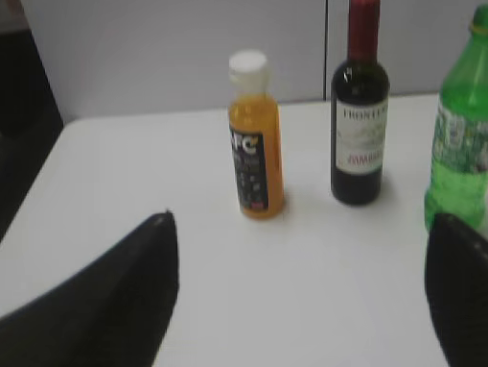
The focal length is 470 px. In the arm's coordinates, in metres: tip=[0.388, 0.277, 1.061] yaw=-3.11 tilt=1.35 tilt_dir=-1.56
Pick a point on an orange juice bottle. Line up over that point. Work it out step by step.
Orange juice bottle: at (254, 111)
Spot straight below the gripper: below the image
Error right in the image ≈ -0.031 m
Error up in the image ≈ 0.324 m
Image right, in the arm's axes = (cos(yaw), sin(yaw)) = (cos(-3.11), sin(-3.11)) = (-1.000, -0.032)
Image up, in the arm's axes = (-sin(yaw), cos(yaw)) = (0.032, -1.000)
Move = error right × image right + error up × image up = -0.031 × (-1.000, -0.032) + 0.324 × (0.032, -1.000) = (0.041, -0.323) m
Goal = tip + move = (0.388, 0.277) + (0.041, -0.323) = (0.429, -0.046) m
Distance to move = √(0.041² + (-0.323)²) = 0.326 m
Lined up already (within 0.02 m)? 0.326 ≥ 0.02, so no
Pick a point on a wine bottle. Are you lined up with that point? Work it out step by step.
Wine bottle: at (360, 84)
Spot straight below the gripper: below the image
Error right in the image ≈ 0.073 m
Error up in the image ≈ 0.331 m
Image right, in the arm's axes = (cos(yaw), sin(yaw)) = (cos(-3.11), sin(-3.11)) = (-1.000, -0.032)
Image up, in the arm's axes = (-sin(yaw), cos(yaw)) = (0.032, -1.000)
Move = error right × image right + error up × image up = 0.073 × (-1.000, -0.032) + 0.331 × (0.032, -1.000) = (-0.062, -0.333) m
Goal = tip + move = (0.388, 0.277) + (-0.062, -0.333) = (0.326, -0.056) m
Distance to move = √((-0.062)² + (-0.333)²) = 0.339 m
Lined up (within 0.02 m)? 0.339 ≥ 0.02, so no
